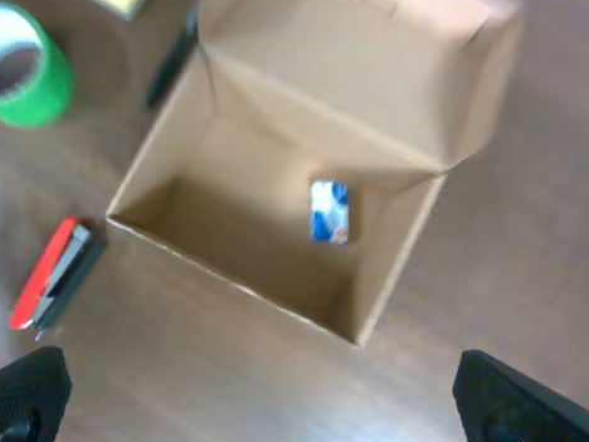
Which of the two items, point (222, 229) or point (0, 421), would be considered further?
point (222, 229)

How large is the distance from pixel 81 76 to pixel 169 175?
147mm

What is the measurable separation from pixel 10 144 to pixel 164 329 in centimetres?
22.8

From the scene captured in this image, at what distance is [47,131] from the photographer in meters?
0.370

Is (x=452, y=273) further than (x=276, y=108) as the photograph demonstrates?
Yes

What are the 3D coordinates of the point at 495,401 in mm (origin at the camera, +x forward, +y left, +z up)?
(83, -39, -35)

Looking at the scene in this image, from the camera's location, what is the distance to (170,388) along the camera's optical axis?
35.3 cm

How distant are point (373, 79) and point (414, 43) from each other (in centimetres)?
6.1

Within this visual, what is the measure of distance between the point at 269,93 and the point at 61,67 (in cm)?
20.2

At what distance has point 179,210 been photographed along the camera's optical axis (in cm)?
37.4

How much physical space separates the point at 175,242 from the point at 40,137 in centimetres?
16.4

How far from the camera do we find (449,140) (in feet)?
0.998

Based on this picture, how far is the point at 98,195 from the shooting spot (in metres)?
0.368

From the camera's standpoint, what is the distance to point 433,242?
0.396 meters

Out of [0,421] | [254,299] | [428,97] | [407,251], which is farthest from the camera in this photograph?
[254,299]

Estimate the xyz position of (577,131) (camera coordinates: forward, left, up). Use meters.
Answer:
(0.427, -0.282, 0.090)

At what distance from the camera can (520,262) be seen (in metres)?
0.403

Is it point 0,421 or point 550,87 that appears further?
point 550,87

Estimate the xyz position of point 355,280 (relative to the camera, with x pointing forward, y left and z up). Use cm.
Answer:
(36.5, -5.3, -5.2)

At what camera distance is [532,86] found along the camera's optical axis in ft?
1.407

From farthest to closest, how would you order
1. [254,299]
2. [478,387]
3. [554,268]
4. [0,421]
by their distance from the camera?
[554,268]
[254,299]
[478,387]
[0,421]

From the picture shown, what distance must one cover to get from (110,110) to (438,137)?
0.295m

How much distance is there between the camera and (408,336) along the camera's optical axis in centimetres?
38.2
